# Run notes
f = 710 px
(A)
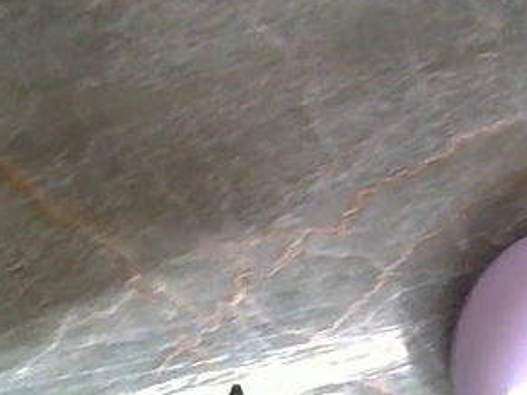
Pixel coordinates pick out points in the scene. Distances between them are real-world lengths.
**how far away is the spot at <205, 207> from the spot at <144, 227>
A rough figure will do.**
10 millimetres

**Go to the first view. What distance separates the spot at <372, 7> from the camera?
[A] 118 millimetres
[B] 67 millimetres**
A

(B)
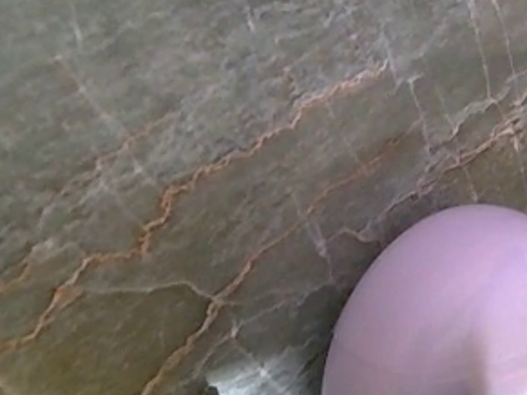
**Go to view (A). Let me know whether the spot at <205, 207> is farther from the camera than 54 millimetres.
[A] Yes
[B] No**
A

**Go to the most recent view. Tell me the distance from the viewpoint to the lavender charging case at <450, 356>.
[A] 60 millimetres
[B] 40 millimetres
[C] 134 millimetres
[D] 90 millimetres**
D

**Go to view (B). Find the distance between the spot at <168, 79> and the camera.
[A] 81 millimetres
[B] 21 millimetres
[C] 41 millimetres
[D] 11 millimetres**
A

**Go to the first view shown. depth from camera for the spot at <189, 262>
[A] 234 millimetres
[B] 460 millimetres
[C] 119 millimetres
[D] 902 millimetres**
C

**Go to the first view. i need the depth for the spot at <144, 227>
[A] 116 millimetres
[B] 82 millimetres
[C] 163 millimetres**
A

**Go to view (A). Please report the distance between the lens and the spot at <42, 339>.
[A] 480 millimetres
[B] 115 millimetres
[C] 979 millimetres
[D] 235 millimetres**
B

